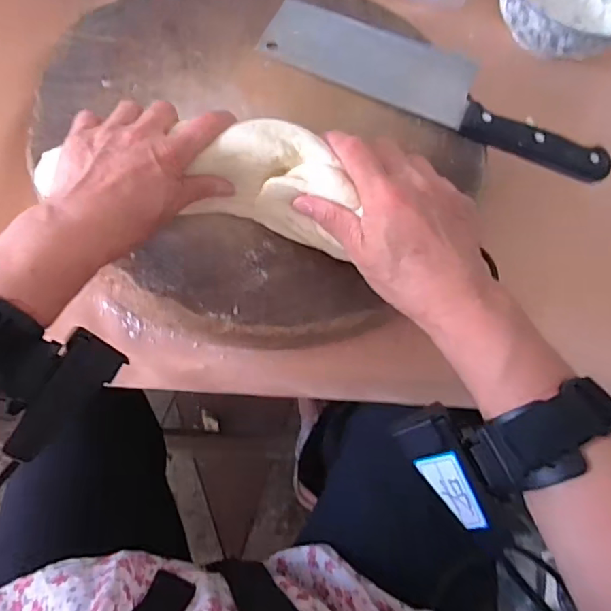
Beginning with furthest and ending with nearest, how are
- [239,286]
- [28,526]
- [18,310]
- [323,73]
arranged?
[28,526]
[323,73]
[239,286]
[18,310]

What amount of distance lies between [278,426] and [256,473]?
105mm

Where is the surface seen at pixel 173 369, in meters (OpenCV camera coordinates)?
(-0.098, 0.044, 0.375)

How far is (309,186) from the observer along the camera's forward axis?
32.9 cm

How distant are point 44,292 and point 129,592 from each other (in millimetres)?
234

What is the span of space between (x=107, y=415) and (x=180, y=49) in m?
0.365

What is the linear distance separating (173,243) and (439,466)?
0.690 feet

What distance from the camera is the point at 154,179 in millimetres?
291

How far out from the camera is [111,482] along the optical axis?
52.9 centimetres

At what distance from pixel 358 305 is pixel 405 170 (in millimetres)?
92

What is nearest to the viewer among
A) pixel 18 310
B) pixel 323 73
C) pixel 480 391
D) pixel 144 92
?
pixel 18 310

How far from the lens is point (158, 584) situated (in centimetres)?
38.7

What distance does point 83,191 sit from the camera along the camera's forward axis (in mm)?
274

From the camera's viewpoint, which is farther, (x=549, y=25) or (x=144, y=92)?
(x=549, y=25)

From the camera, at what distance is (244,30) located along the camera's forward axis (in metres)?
0.432

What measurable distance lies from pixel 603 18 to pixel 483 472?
1.594 feet

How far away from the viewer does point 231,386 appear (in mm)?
400

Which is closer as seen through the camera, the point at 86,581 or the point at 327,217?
the point at 327,217

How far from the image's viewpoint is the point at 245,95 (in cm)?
40.7

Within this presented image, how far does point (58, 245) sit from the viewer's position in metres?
0.255

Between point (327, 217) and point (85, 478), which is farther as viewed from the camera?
point (85, 478)

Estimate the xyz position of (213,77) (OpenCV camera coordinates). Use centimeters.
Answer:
(-7.8, -18.9, 40.7)

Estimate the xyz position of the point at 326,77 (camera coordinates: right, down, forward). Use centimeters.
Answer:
(1.5, -19.4, 42.7)
